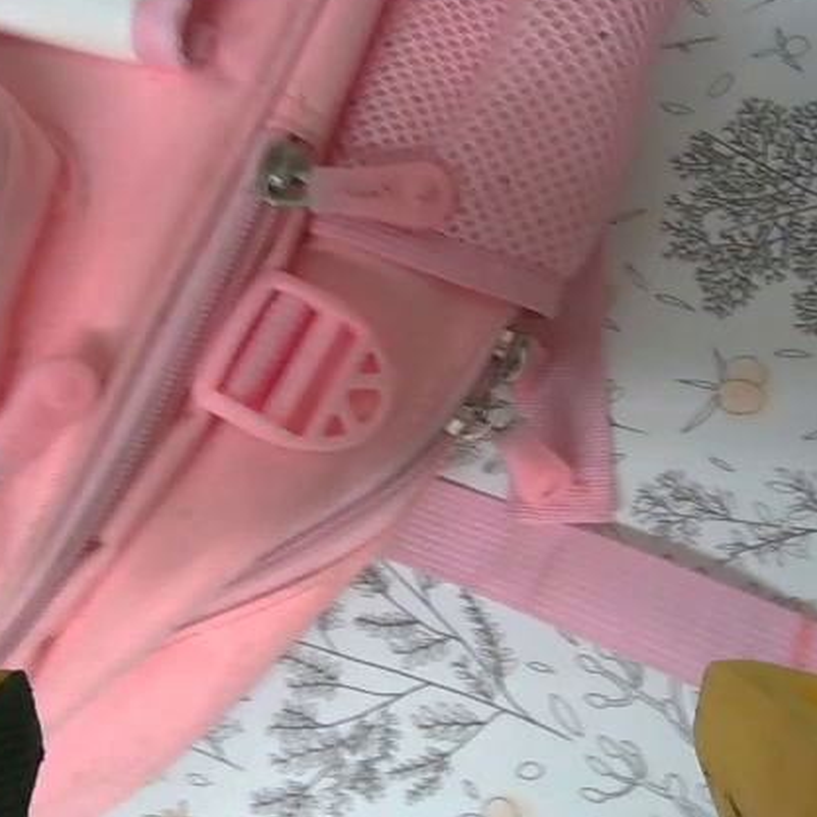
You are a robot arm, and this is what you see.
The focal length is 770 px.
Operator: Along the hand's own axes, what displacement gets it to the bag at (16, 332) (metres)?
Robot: 0.07 left; 0.02 up; 0.09 forward
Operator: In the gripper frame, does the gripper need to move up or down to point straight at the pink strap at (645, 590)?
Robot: down
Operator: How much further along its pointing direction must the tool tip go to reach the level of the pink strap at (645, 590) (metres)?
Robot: 0.09
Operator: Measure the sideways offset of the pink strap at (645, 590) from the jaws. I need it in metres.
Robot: 0.07 right
